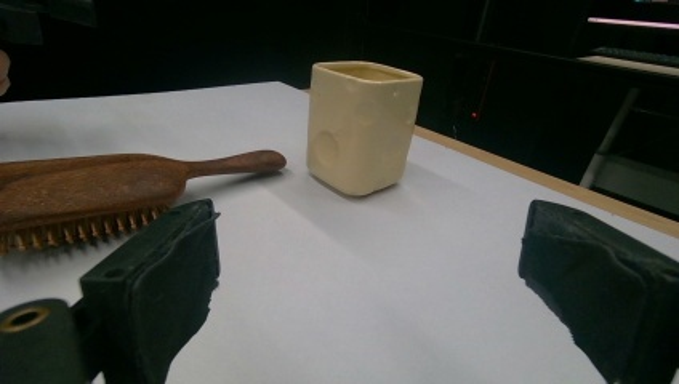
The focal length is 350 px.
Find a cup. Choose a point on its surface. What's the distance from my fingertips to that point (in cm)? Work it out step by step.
Where the fingertips would meet: pixel (366, 212), depth ≈ 11.2 cm
Cup: pixel (361, 125), depth ≈ 28.8 cm
Forward = object depth - fingertip depth = 28.8 - 11.2 = 17.6 cm
Right of the fingertips ≈ 1.0 cm
Down from the fingertips ≈ -6.1 cm
Straight-line distance = √(forward² + right² + down²) = √(17.6² + 1.0² + (-6.1)²) = 18.7 cm
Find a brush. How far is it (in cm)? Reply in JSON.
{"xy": [95, 191], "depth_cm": 22.8}
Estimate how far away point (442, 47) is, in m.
1.235
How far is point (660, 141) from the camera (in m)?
1.291
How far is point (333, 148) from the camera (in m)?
0.313
